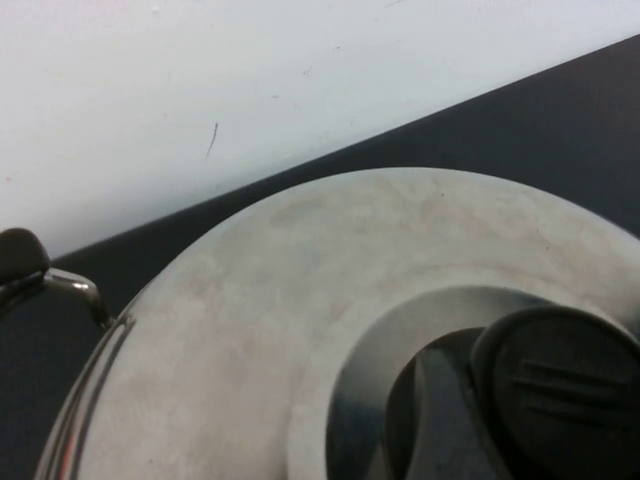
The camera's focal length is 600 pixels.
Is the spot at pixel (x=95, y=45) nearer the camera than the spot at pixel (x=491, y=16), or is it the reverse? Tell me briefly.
The spot at pixel (x=95, y=45) is nearer.
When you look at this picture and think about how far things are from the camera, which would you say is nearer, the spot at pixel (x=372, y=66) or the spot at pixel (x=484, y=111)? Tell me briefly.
The spot at pixel (x=372, y=66), I think.
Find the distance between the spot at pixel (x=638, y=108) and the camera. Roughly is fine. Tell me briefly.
Close to 19 inches.
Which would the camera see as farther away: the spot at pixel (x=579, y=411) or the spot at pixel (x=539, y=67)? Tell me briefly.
The farther one is the spot at pixel (x=539, y=67).
